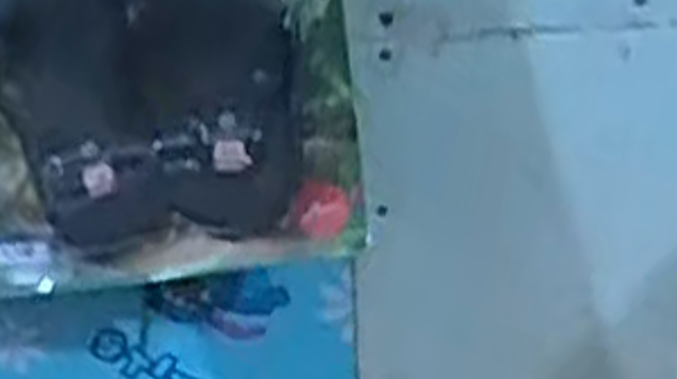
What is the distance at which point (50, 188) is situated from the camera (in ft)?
2.780

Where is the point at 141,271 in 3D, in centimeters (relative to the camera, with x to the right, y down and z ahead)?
(-11.8, 4.9, 86.5)

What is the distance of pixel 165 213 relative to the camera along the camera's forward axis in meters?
0.847

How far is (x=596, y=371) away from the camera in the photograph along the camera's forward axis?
1.056 m

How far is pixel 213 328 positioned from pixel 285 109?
10.39 inches

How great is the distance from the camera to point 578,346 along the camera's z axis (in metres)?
1.041

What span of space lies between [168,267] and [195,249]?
2.1 cm

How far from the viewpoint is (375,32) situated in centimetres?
93.4

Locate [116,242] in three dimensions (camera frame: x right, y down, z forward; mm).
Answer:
(-132, 31, 859)

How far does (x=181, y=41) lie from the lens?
80.0 centimetres

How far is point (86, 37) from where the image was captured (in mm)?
810

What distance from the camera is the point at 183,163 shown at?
0.829m

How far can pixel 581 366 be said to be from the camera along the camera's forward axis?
1.050m

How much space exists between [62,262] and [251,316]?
0.643 ft

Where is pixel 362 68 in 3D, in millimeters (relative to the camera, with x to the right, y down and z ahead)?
(15, -79, 969)
